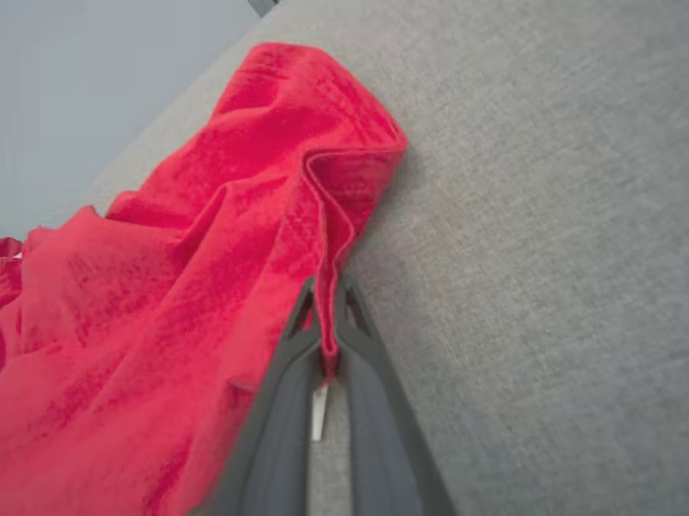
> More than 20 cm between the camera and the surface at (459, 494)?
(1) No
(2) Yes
(1) No
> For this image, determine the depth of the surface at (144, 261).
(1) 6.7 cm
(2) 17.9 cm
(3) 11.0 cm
(2) 17.9 cm
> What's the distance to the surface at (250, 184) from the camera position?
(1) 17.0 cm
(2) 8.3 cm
(1) 17.0 cm
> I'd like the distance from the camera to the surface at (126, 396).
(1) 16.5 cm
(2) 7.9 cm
(1) 16.5 cm
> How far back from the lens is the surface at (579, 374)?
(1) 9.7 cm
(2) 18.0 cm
(1) 9.7 cm
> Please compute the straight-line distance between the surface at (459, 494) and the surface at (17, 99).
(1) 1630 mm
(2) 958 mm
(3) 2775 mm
(2) 958 mm
